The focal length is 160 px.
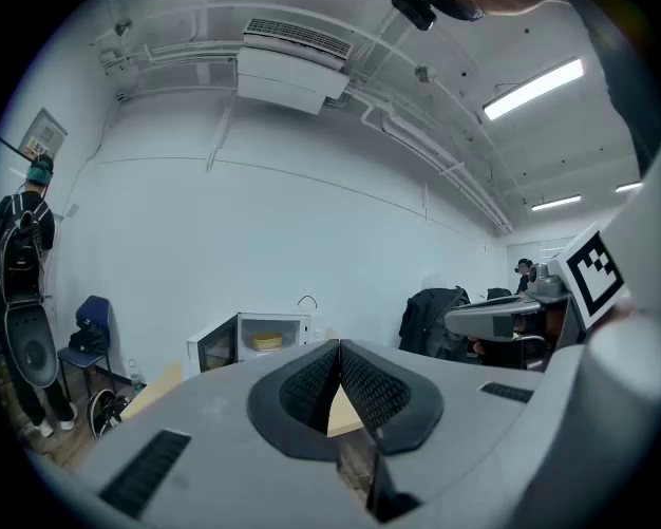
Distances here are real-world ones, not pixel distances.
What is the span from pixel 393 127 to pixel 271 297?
194.7 centimetres

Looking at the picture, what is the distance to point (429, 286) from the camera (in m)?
1.710

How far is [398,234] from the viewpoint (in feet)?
5.608

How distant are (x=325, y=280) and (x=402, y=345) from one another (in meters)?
0.768

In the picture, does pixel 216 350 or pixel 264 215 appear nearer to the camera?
pixel 216 350

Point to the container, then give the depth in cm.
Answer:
[266, 341], 72.2 cm

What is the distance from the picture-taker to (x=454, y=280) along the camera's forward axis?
2175 mm

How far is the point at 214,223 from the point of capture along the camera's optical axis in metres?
1.017

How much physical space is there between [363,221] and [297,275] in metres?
0.835

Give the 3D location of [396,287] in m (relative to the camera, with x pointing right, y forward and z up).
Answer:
(0.718, 1.651, -0.255)

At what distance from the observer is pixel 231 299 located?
104.5 cm

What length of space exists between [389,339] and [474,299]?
7.926 ft

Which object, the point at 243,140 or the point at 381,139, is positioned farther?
the point at 381,139

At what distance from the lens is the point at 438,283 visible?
1.619 meters

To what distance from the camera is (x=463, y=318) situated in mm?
119

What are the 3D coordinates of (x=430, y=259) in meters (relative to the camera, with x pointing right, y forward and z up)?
(1.333, 1.922, 0.069)

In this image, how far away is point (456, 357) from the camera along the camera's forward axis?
67.3cm
